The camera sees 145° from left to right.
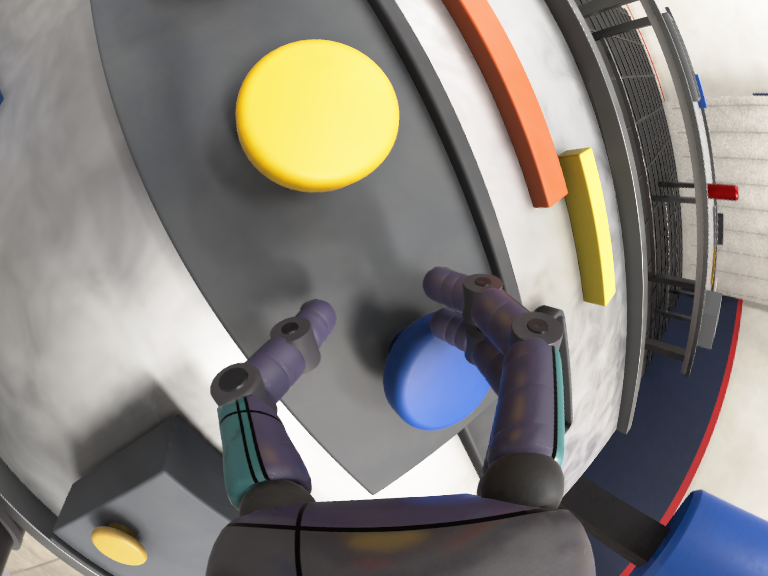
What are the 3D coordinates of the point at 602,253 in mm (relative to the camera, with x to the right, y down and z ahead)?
(210, -33, 237)

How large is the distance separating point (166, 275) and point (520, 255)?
24.2 centimetres

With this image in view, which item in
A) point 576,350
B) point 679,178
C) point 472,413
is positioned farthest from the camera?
point 679,178

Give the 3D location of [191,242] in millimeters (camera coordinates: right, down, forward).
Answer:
(-66, -16, 89)

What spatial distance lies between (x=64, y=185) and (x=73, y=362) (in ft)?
0.323

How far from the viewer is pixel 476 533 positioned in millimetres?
24

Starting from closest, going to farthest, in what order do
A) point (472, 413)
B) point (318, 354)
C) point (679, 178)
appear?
point (318, 354) < point (472, 413) < point (679, 178)

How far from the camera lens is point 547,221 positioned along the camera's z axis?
23.5cm

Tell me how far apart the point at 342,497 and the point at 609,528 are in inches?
80.67

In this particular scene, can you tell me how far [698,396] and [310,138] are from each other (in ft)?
14.810

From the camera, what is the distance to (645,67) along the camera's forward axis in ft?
6.638

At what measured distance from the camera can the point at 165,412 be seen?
0.437 ft

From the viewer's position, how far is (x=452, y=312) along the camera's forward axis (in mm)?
93

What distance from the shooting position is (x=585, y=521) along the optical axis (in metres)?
1.177

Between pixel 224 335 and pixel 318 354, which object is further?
pixel 224 335

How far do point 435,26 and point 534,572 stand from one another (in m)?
0.262

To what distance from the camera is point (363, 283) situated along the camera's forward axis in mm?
119

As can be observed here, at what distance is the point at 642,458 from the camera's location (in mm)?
2034

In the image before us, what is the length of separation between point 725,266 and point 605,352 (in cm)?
531.9

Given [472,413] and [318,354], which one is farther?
[472,413]

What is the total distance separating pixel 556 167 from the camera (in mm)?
206

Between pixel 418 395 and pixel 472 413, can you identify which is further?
pixel 472 413

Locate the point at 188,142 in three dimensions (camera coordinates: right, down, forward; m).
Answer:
(-0.068, -0.051, 0.081)
